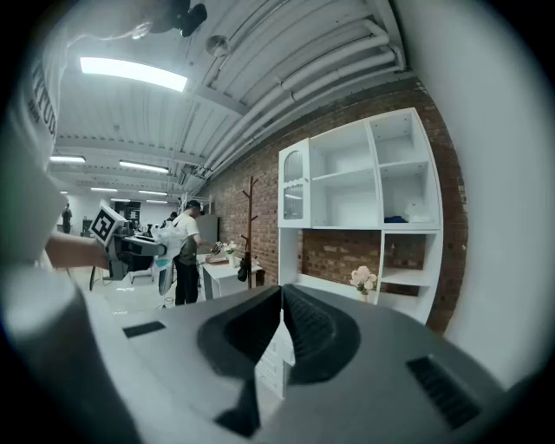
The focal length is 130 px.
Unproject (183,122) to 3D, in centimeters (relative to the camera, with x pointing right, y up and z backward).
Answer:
(-170.4, 175.7, -166.7)

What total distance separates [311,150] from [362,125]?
1.251 ft

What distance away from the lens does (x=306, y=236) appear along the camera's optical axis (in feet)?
3.980

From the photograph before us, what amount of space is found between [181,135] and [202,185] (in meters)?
2.130

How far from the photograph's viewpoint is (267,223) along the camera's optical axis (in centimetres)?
162.0

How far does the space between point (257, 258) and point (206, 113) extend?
7.743ft

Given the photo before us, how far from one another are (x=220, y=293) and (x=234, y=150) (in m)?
2.144

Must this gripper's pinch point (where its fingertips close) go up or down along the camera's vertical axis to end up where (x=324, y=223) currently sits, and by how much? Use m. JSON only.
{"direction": "up", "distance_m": 0.044}

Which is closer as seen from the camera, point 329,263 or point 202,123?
point 329,263

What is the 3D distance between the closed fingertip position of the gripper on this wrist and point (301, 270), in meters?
1.230

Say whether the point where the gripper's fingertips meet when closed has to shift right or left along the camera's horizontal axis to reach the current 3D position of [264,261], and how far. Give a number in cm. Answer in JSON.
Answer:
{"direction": "left", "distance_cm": 19.9}

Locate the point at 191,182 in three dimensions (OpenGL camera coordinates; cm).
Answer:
(-292.8, 130.9, -375.2)

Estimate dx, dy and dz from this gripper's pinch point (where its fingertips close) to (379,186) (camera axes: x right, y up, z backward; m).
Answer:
(0.510, 0.237, -0.454)

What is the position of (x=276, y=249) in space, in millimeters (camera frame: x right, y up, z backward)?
(-44, -314, -1495)

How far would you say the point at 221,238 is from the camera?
2.667 meters

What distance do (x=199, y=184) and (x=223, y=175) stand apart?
1757mm

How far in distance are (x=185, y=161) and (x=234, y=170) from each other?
153.7 centimetres

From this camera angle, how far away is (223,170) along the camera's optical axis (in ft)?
9.255

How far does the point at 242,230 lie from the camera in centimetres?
205.4

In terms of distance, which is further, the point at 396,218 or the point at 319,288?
the point at 319,288

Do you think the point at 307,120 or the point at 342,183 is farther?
the point at 307,120

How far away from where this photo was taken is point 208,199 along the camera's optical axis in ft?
10.907

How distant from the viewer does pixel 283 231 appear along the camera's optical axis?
3.430 feet

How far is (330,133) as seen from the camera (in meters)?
0.747

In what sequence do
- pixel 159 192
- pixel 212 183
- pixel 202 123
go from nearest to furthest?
pixel 202 123
pixel 212 183
pixel 159 192

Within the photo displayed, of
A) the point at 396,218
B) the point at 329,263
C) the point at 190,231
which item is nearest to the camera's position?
the point at 396,218

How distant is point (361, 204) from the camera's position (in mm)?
818
